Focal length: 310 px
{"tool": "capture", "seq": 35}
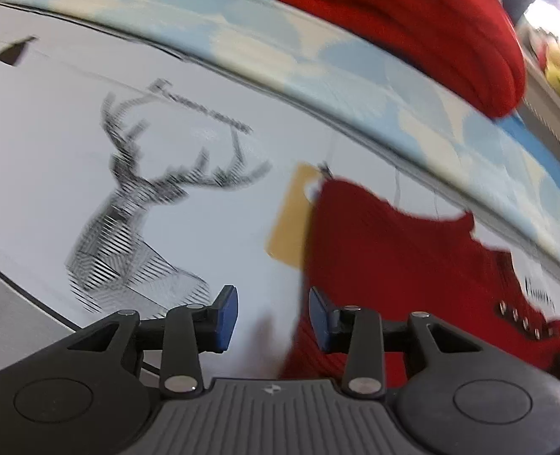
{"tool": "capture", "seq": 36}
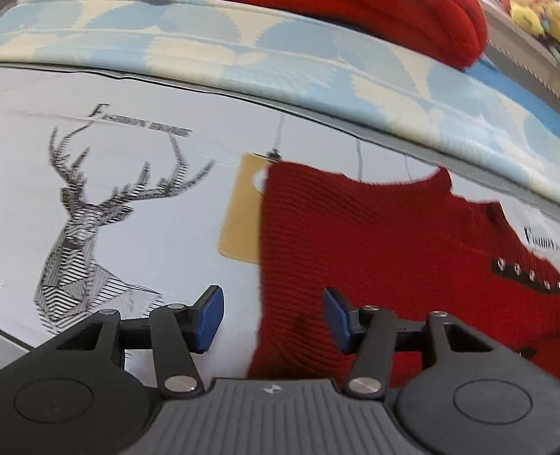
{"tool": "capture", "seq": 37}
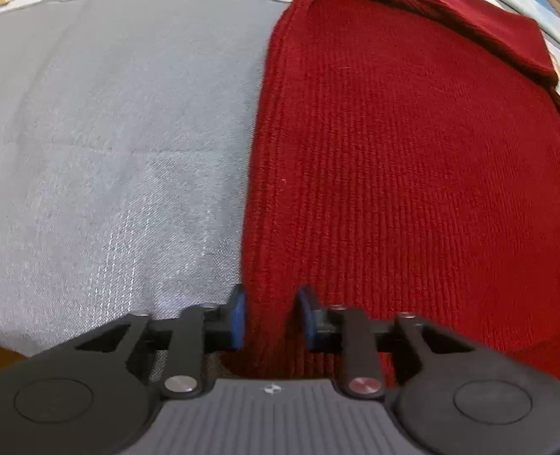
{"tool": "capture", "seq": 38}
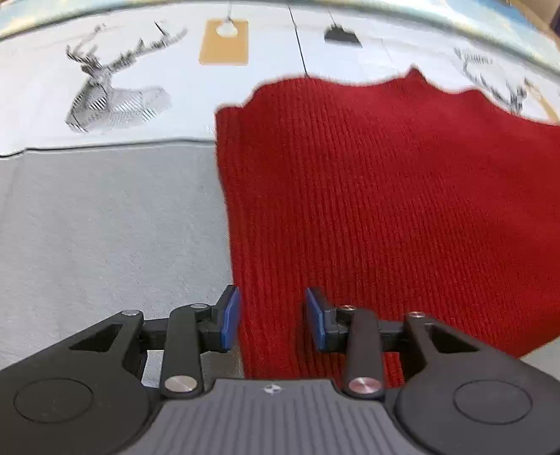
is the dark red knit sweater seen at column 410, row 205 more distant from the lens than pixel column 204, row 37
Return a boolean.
False

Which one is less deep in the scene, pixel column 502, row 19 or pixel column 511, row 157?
Pixel column 511, row 157

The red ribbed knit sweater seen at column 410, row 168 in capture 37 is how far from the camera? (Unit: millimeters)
~201mm

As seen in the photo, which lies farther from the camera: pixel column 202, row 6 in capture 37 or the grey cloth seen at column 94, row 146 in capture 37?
Pixel column 202, row 6 in capture 37

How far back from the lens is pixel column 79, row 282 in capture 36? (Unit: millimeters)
~209mm

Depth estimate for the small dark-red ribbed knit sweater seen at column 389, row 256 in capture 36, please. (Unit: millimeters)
~276mm

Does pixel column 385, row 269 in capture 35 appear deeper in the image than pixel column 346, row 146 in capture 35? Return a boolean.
False

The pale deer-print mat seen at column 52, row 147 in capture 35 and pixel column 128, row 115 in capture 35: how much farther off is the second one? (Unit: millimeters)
~43mm

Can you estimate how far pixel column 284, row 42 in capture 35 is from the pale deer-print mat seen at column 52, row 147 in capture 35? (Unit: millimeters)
~355mm

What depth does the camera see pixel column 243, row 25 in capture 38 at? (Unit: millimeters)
~362mm

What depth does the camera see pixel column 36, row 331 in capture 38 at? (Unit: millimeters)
~171mm

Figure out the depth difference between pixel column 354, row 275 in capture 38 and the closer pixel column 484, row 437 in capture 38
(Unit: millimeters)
~136mm

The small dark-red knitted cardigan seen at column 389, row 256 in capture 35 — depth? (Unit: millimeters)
~297mm

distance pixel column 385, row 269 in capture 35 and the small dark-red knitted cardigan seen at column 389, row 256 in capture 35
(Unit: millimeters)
~16mm

